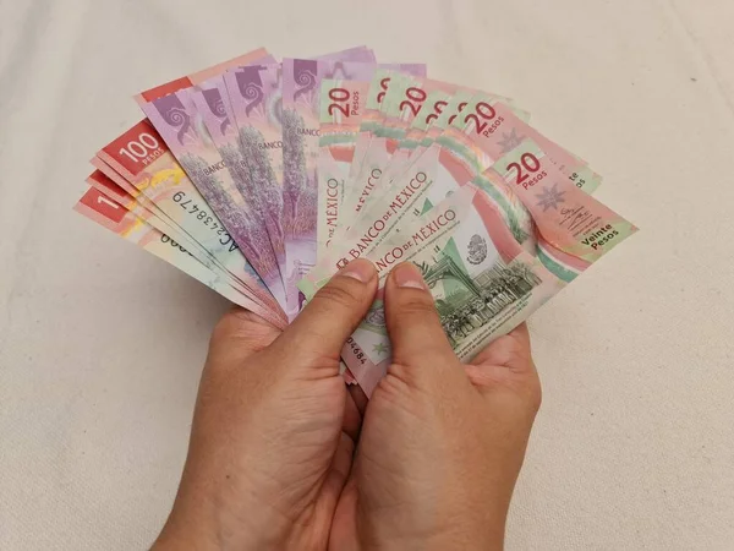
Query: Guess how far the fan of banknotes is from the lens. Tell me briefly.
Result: Estimated at 42.1 centimetres.
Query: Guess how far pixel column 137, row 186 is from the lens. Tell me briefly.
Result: Estimated at 42.0 centimetres.
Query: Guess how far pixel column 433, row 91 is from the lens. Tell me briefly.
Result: Estimated at 44.1 centimetres.
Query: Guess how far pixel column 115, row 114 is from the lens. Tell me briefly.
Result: Estimated at 50.4 centimetres.
